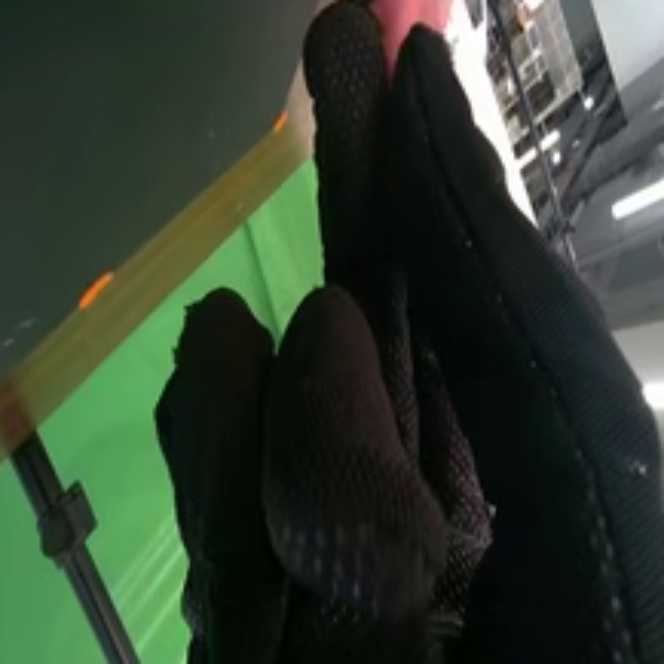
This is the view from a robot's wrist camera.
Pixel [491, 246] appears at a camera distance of 63 millimetres.
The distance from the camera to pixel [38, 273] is 168 millimetres.
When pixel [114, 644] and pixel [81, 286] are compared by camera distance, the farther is pixel [114, 644].
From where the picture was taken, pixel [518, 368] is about 60 millimetres away.
